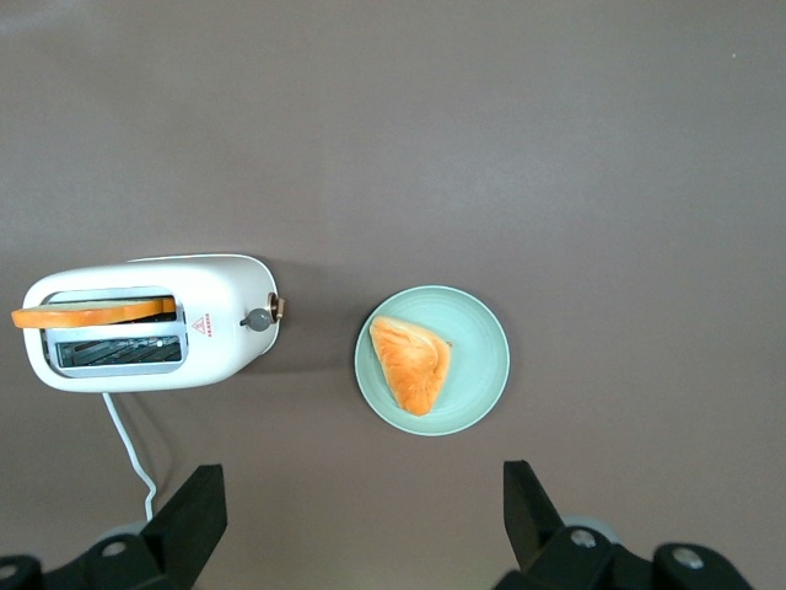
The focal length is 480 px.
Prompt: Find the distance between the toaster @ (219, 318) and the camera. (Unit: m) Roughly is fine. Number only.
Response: 0.47

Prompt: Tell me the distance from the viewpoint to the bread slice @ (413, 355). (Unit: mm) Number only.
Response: 581

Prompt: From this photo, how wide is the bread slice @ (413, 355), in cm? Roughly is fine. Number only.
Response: 9

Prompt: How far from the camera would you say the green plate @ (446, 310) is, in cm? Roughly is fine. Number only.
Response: 61

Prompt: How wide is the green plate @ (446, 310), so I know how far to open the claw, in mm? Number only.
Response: 198

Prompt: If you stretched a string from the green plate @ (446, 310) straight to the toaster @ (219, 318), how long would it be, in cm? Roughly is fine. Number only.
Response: 28

